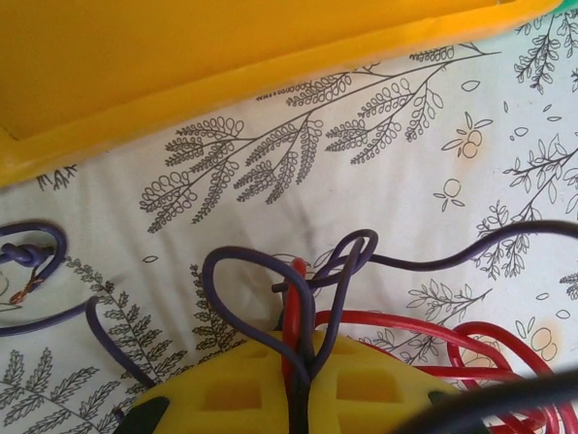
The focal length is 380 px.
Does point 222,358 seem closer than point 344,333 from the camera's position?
Yes

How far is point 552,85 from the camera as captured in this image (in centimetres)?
11.9

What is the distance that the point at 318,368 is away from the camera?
0.241ft

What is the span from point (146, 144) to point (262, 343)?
0.171 feet

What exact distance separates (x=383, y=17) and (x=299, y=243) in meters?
0.056

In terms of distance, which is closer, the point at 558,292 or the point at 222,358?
the point at 222,358

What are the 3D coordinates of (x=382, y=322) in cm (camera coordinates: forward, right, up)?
(10.0, 2.5, -2.8)

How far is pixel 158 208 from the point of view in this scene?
9.0 cm

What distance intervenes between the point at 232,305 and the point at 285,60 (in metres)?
0.061

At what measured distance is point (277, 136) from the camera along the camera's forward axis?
0.315ft

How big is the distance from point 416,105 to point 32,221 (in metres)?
0.101

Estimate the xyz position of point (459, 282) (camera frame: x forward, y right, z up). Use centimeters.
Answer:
(11.6, 5.2, -2.0)

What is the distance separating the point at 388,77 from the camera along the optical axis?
103 millimetres

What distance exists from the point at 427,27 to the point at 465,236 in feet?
0.223

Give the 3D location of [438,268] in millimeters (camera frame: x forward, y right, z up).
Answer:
(112, 45, -15)

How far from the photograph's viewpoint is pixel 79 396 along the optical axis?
0.088 metres

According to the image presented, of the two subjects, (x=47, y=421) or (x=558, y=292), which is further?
(x=558, y=292)

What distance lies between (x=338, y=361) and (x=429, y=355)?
0.053 metres

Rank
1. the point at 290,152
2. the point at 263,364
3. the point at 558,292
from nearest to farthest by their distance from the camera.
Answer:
the point at 263,364 → the point at 290,152 → the point at 558,292

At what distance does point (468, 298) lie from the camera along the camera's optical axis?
4.61 inches

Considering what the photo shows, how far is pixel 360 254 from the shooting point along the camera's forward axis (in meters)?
0.102

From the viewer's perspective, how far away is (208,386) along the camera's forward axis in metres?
0.071

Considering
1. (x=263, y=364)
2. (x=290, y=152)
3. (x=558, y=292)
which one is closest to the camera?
(x=263, y=364)
